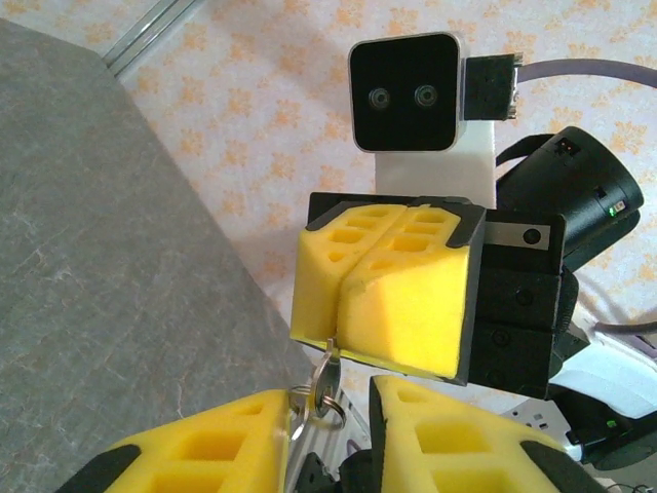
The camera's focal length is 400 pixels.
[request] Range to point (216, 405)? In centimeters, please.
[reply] 49.7cm
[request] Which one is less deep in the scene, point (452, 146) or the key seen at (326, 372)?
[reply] The key seen at (326, 372)
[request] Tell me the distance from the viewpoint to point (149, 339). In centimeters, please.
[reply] 46.4cm
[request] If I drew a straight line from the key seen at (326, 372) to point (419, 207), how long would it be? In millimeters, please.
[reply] 71mm
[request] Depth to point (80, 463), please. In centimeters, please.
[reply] 32.8cm
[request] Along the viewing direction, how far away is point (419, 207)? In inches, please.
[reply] 5.4in
